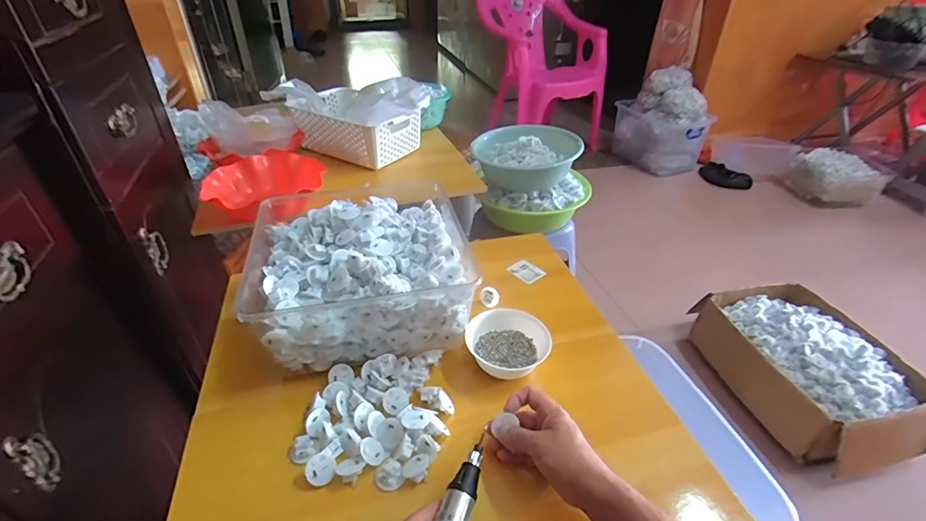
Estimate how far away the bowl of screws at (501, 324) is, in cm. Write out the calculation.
Opposite edges: (465, 342), (552, 342)
Actual size ≈ 12.7 cm
Size in pixels = 552 - 465 = 87 px
Focal length ≈ 450 px
Distance = focal length × actual size / size in pixels = 450 × 12.7 / 87 = 65.7 cm
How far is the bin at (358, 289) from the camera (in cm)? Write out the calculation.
Opposite edges: (240, 281), (482, 280)
Actual size ≈ 38.5 cm
Size in pixels = √((482 - 240)² + (281 - 280)²) = 242 px
Distance = focal length × actual size / size in pixels = 450 × 38.5 / 242 = 71.6 cm
